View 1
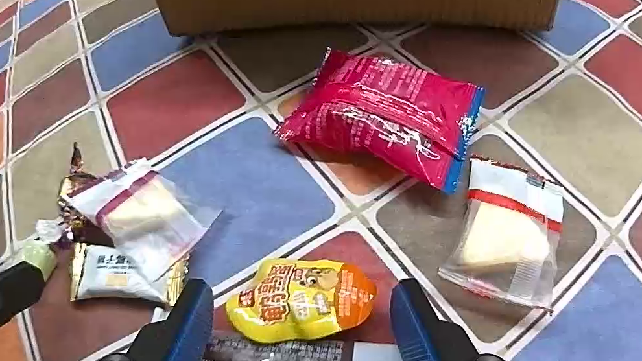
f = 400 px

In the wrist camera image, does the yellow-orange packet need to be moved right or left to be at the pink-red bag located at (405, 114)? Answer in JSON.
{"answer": "right"}
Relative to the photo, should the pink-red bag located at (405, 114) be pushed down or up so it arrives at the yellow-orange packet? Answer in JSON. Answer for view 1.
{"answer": "down"}
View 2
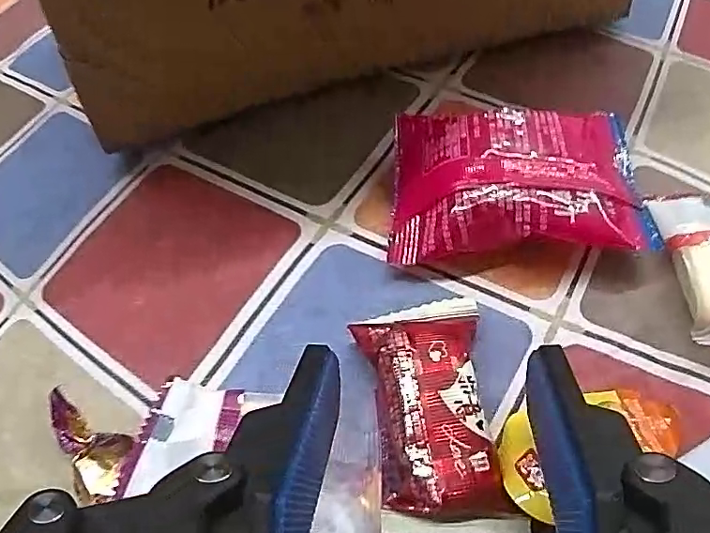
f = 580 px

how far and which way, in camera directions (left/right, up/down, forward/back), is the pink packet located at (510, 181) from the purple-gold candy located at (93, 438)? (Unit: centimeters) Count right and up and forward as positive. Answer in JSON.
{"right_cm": 10.5, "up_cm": 6.5, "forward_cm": 4.3}
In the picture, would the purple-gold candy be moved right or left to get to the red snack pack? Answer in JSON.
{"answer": "right"}
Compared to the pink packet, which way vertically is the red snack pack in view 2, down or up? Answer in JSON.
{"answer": "down"}
